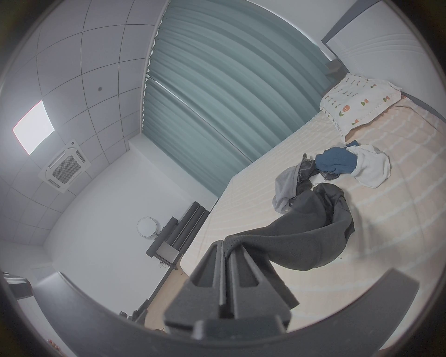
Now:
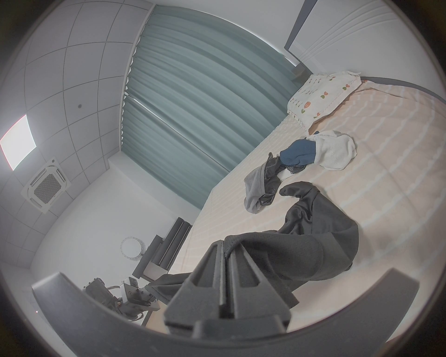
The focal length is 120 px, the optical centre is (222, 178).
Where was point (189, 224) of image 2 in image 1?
[205, 209]
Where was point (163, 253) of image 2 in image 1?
[177, 234]
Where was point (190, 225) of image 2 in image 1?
[206, 210]
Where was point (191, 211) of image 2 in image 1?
[208, 196]
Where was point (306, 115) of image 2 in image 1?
[344, 119]
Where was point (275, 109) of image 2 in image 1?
[304, 101]
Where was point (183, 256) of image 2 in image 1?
[200, 242]
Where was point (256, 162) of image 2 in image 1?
[283, 158]
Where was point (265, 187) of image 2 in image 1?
[297, 190]
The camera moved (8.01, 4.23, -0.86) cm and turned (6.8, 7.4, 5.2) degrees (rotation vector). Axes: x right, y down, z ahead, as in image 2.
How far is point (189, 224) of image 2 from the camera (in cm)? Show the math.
In image 1: (205, 209)
Lens distortion: small
Corrected for the turn = (205, 209) rotated by (-6.8, -7.4, -5.2) degrees = (192, 228)
Parallax in y = 228 - 224 = 4 px, too small to triangulate
Depth by eye ~ 277.7 cm
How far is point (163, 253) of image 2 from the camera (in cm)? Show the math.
In image 1: (177, 234)
Lens distortion: too large to triangulate
Depth by eye ~ 209.8 cm
